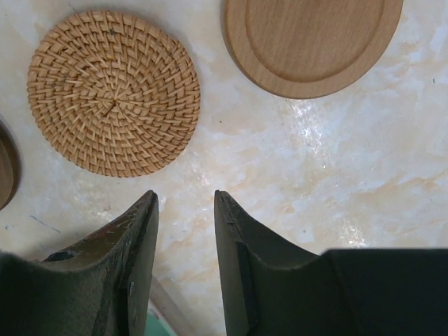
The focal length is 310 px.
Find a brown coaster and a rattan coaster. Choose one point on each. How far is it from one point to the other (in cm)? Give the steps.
Brown coaster: at (309, 26), depth ≈ 16.1 cm
Rattan coaster: at (113, 85), depth ≈ 17.7 cm
Offset in the image plane ≈ 11.0 cm
Depth offset = 17.7 − 16.1 = 1.6 cm
Distance = √(offset in the image plane² + depth offset²) = √(11.0² + 1.6²) = 11.1 cm
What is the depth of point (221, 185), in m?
0.206
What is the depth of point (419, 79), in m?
0.176
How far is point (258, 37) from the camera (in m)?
0.164
